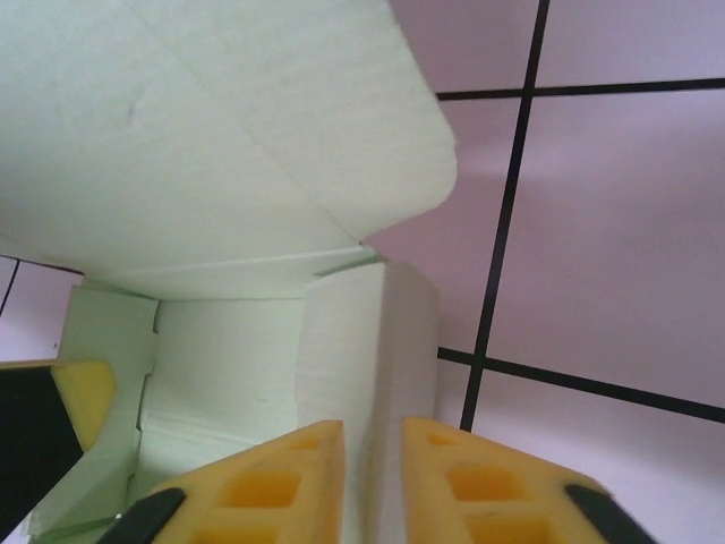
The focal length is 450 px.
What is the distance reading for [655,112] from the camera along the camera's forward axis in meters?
0.14

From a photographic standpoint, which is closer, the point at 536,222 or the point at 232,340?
the point at 536,222

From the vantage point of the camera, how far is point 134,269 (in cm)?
16.7

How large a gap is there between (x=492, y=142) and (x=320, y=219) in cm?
9.2

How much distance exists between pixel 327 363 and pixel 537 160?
10.3 centimetres

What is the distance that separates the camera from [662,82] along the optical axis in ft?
0.48

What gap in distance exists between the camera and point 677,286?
131 mm

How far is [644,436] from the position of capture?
0.13 m

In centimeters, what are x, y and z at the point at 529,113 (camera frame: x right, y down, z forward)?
(6.1, -6.0, 16.3)

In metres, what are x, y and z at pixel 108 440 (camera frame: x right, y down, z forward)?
(-0.110, 0.071, 0.191)

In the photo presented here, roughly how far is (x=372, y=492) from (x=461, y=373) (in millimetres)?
64

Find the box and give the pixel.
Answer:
[228, 170]

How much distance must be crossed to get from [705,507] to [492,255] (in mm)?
91

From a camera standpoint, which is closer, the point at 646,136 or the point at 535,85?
the point at 646,136

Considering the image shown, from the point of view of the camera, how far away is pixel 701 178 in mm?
135

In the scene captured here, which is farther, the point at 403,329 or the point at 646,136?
the point at 646,136

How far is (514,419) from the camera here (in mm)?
142

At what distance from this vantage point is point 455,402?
5.96 inches
